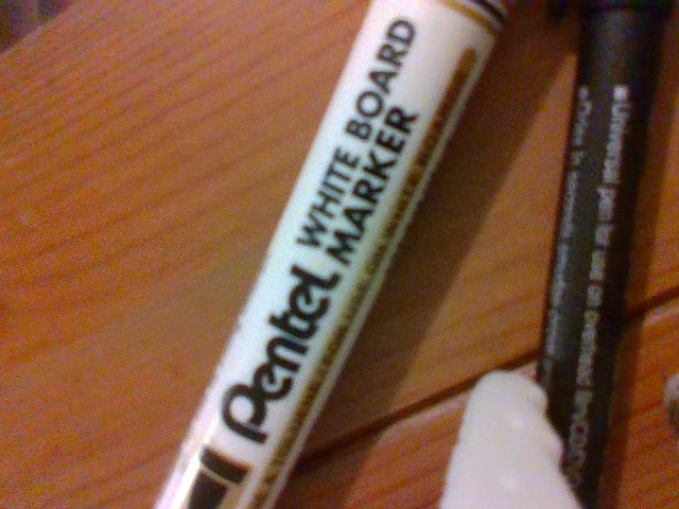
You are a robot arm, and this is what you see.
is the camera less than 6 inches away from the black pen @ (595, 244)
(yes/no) yes
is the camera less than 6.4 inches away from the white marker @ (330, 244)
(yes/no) yes
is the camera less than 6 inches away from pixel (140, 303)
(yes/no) yes
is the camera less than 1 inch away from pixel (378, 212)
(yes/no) no
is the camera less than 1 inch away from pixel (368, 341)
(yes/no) no
